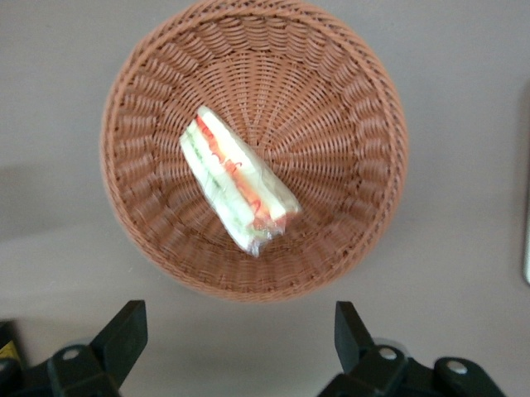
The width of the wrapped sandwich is 0.058 metres.
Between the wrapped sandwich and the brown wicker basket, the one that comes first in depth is the wrapped sandwich.
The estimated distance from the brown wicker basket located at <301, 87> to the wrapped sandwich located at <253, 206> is 0.150 metres.
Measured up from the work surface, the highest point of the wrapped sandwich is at 0.124 metres.
